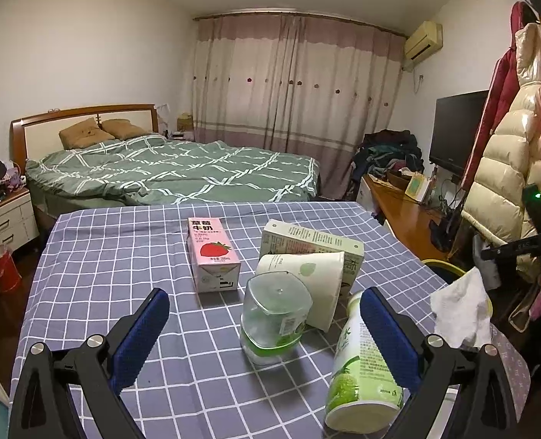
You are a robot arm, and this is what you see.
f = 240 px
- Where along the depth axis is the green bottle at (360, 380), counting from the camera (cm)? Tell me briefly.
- It's roughly 12.2 cm from the lens.
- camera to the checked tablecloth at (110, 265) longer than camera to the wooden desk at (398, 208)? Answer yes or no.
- no
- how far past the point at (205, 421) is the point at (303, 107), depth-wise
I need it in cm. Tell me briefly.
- 268.3 cm.
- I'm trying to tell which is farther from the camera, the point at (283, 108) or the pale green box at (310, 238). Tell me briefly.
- I think the point at (283, 108).
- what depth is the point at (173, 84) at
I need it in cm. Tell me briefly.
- About 279.5 cm.
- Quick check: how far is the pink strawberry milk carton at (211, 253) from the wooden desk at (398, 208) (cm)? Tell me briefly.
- Approximately 137.2 cm.
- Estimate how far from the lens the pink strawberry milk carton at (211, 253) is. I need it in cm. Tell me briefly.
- About 25.8 cm from the camera.
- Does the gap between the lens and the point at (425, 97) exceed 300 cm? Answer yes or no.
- no
